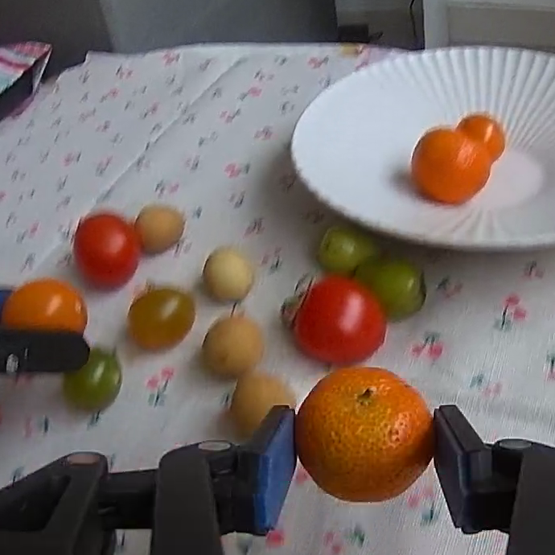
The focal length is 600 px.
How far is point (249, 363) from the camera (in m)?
0.242
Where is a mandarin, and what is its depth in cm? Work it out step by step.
Position in the image: (365, 433)
Endpoints: (364, 366), (364, 503)
Span in the image = 503 - 366 = 137 px
Real span ≈ 3.2 cm
Depth = focal length × real span / span in the image = 600 × 3.2 / 137 = 14.0 cm
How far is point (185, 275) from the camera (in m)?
0.304
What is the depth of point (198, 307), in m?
0.285
